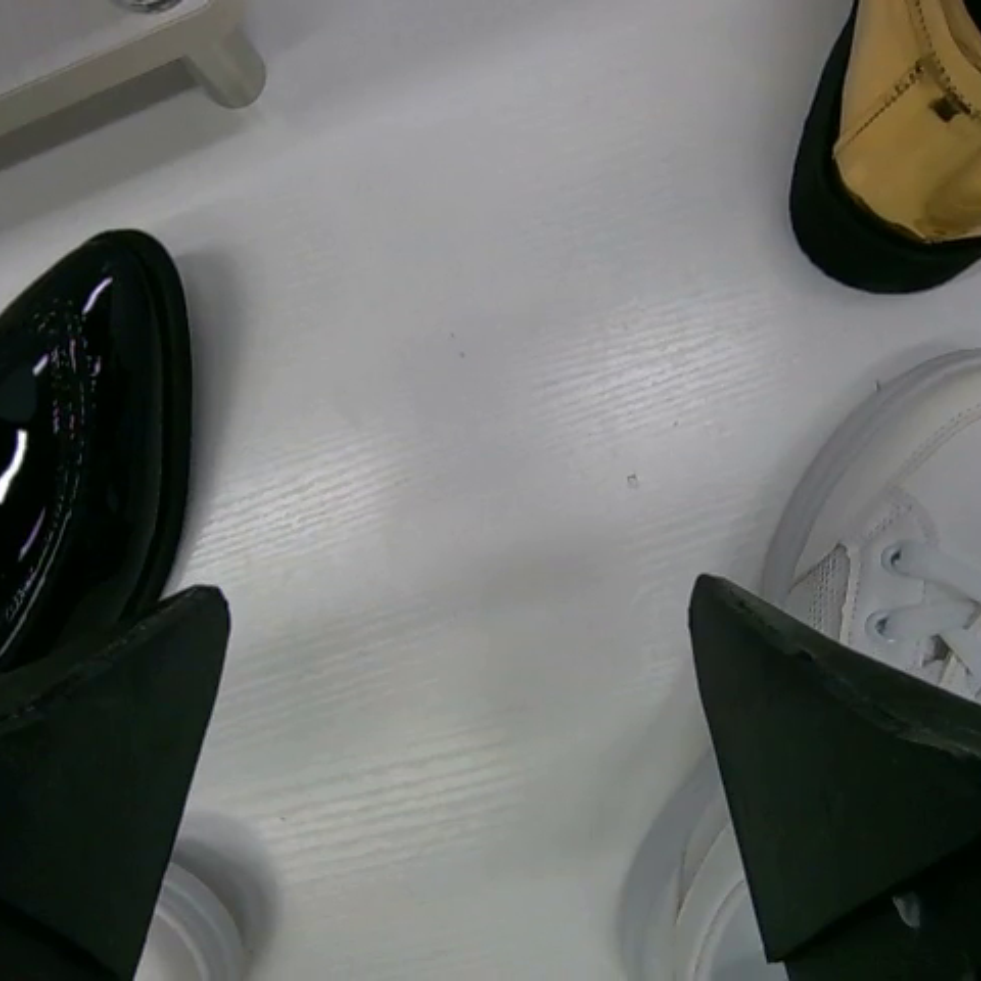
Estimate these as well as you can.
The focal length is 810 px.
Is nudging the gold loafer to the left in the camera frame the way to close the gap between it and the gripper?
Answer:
yes
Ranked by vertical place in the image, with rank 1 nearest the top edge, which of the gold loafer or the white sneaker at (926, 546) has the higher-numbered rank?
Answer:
the white sneaker
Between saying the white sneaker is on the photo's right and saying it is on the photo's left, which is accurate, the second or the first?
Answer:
the first
